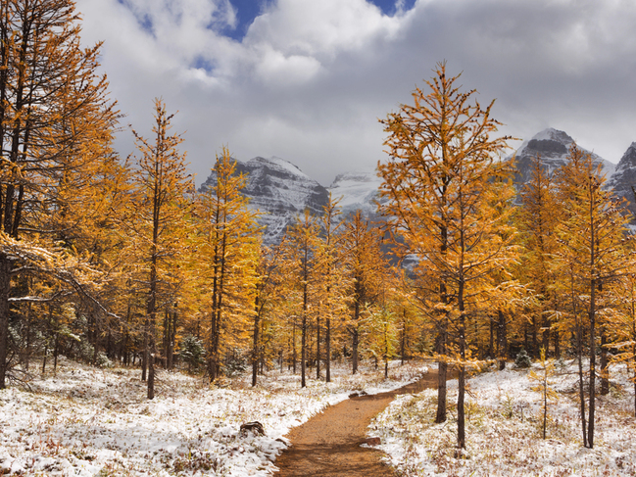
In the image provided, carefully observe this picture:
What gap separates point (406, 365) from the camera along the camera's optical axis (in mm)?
36959

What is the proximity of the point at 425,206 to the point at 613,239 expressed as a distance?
1097cm

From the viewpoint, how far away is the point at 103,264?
17.5 metres

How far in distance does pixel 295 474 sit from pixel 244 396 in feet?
28.7

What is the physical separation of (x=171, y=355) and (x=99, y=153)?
19834 millimetres

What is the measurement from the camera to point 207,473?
7477 mm

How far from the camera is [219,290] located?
1826cm

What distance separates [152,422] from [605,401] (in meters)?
20.9

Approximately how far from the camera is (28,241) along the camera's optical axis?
32.1ft

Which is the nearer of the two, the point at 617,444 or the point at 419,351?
the point at 617,444

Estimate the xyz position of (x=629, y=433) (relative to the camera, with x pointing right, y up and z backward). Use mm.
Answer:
(11412, -7134, -11889)

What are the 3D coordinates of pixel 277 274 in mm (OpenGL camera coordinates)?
(-2788, -2549, -23722)

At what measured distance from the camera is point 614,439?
11392mm

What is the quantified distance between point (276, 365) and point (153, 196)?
5647 cm

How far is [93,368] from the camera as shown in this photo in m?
19.9

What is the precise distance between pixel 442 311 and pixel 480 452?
4.32 m

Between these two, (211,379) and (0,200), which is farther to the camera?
(211,379)

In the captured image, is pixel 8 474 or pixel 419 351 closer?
pixel 8 474

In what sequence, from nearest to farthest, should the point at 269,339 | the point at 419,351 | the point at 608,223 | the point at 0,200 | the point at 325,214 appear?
the point at 0,200 < the point at 608,223 < the point at 325,214 < the point at 269,339 < the point at 419,351

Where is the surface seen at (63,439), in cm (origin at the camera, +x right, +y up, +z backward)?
(-564, -446, -765)

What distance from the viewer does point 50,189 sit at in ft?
36.7

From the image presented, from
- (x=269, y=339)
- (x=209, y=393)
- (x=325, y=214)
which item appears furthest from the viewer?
(x=269, y=339)

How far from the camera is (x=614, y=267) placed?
1196cm
